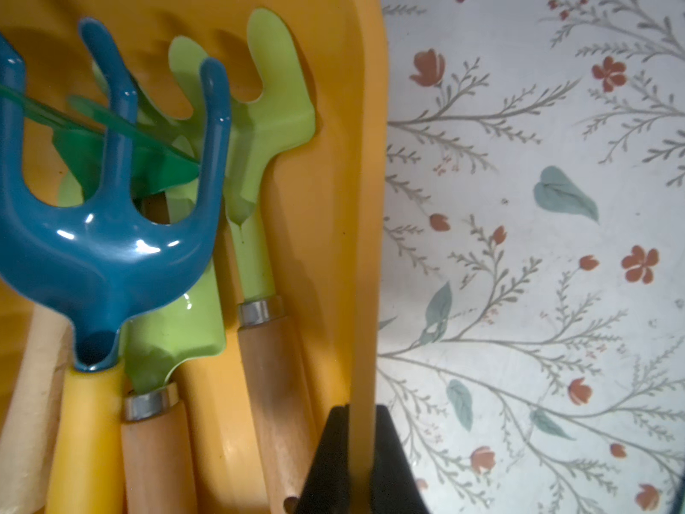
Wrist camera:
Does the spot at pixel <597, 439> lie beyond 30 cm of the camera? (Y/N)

N

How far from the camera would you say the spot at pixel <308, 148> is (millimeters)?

130 mm

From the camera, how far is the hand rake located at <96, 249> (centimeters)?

10.5 cm

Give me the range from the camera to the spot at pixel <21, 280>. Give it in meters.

0.099 m

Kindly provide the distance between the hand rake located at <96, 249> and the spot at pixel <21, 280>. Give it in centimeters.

2.2 cm

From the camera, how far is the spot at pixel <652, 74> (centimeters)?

12.3 cm

